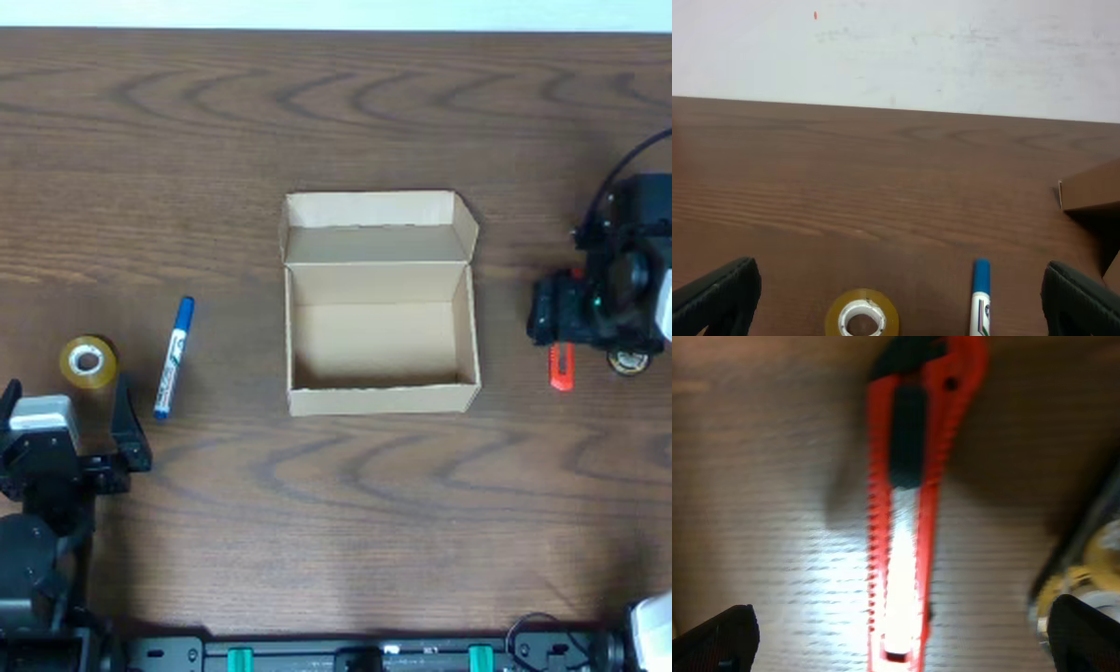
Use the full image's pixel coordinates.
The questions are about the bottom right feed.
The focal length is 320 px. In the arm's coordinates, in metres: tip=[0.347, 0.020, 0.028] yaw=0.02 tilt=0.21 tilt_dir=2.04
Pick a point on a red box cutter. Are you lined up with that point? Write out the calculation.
Red box cutter: pixel (910, 514)
Going straight down, the gripper lands at: (899, 577)
Error right in the picture ≈ 0.004 m
Error up in the picture ≈ 0.027 m
Picture right, in the arm's axes = (cos(yaw), sin(yaw)) = (cos(0.02), sin(0.02)) = (1.000, 0.020)
Picture up, in the arm's axes = (-sin(yaw), cos(yaw)) = (-0.020, 1.000)
Move = error right × picture right + error up × picture up = 0.004 × (1.000, 0.020) + 0.027 × (-0.020, 1.000) = (0.003, 0.027) m
Goal = tip + move = (0.347, 0.020) + (0.003, 0.027) = (0.350, 0.047) m
Length of the move = √(0.003² + 0.027²) = 0.027 m
Lined up (within 0.02 m)? 0.027 ≥ 0.02, so no
